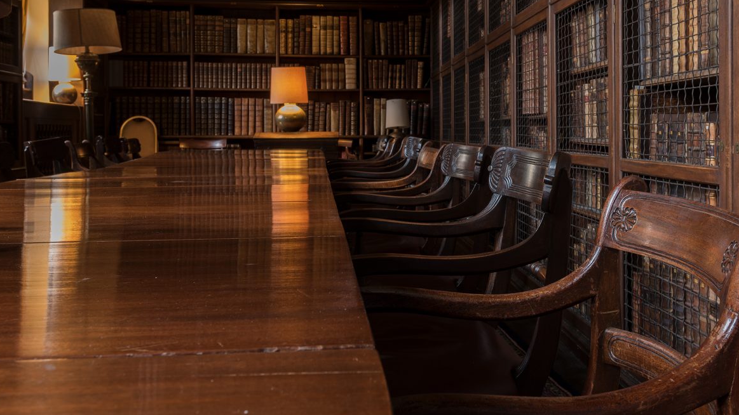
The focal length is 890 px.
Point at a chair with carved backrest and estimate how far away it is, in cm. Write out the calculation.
Pixel: (501, 256)
Opposite edges: (389, 386), (563, 155)
Size in the image = √((563 - 389)² + (386 - 155)²) = 289 px
Real size ≈ 62.1 cm
Distance from the camera = focal length · real size / size in the image = 890 · 62.1 / 289 = 191.2 cm
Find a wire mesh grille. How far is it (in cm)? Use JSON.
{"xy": [673, 58], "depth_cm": 270.4}
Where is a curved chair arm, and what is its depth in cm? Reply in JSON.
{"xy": [568, 412], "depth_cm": 124.4}
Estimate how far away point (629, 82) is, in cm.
302.7
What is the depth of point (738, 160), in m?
2.288
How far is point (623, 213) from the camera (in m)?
1.623
